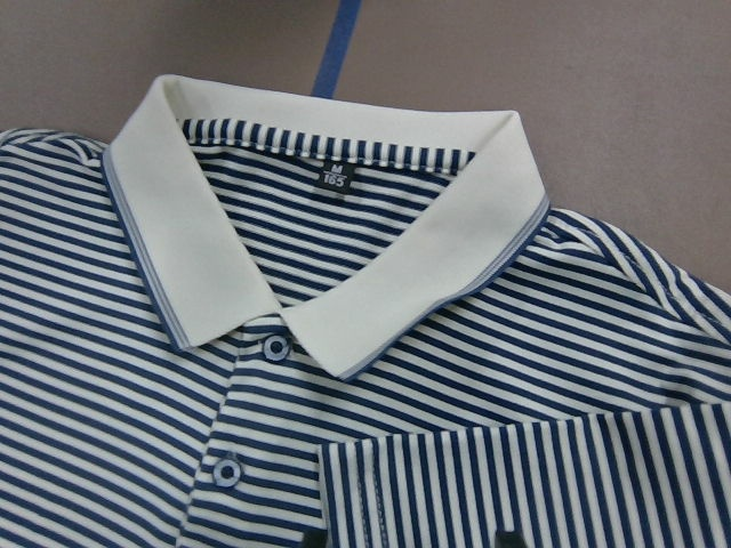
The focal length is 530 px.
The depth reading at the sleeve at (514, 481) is 197 mm.
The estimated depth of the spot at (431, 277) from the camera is 212 mm.
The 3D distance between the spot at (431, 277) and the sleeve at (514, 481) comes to 83 mm.
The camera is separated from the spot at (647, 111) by 234 mm.
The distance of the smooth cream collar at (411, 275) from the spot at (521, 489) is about 90 mm.
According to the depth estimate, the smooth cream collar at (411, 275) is 214 mm from the camera.
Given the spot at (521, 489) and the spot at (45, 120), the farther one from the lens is the spot at (45, 120).
